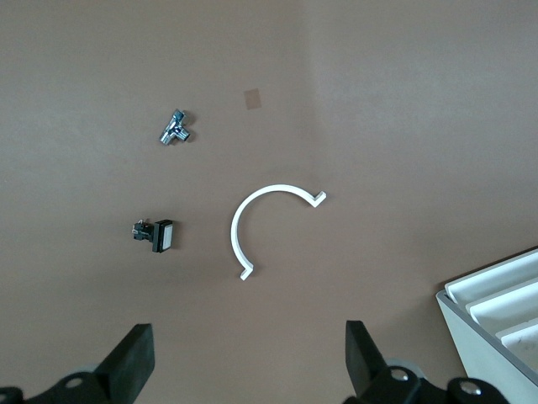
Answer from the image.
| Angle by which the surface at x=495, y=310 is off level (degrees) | 10° |
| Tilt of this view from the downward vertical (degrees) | 8° |
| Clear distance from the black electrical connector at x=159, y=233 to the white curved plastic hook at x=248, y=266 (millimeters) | 98mm |
